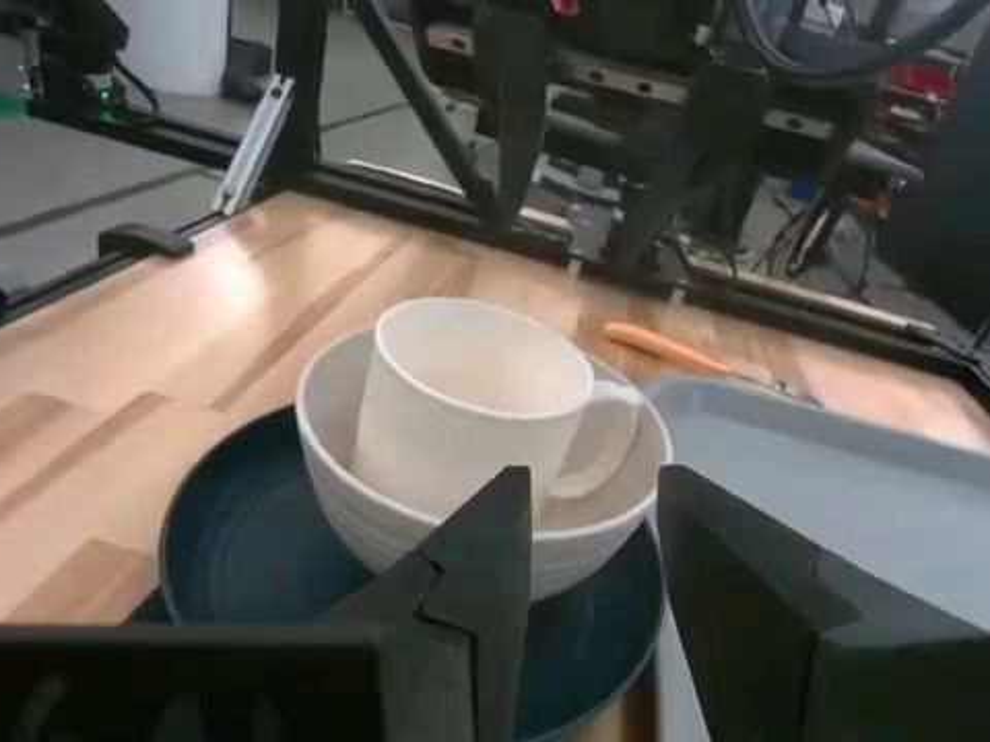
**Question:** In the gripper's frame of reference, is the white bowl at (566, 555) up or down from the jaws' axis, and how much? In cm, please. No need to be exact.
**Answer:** Down by 7 cm

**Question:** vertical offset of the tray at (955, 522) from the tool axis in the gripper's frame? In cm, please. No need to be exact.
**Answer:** Down by 19 cm

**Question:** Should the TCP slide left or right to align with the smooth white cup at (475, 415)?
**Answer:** Left

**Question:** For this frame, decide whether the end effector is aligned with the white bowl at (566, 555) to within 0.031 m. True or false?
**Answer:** False

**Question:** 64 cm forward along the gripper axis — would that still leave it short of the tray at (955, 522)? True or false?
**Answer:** False

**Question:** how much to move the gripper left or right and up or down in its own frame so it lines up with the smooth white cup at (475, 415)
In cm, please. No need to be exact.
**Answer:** Left by 3 cm; down by 3 cm

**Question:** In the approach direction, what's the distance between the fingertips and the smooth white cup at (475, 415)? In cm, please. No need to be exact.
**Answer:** 11 cm

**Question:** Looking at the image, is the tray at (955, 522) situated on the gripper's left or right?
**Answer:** Right

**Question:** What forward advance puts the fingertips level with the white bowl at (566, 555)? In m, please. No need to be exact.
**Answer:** 0.09 m

